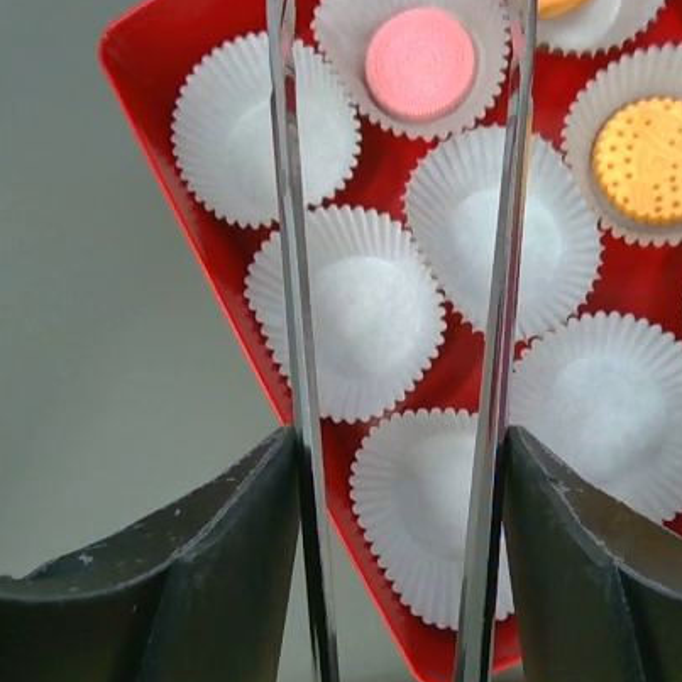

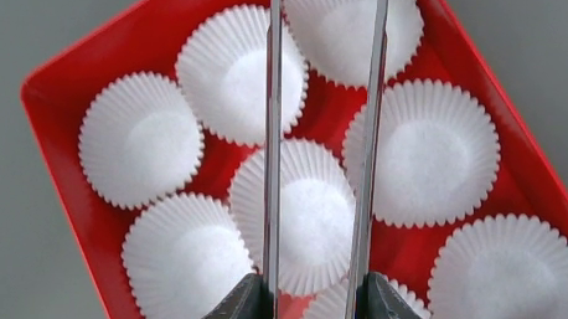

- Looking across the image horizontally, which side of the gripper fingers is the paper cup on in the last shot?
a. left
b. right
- b.
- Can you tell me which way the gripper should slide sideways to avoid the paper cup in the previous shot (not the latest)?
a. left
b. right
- b.
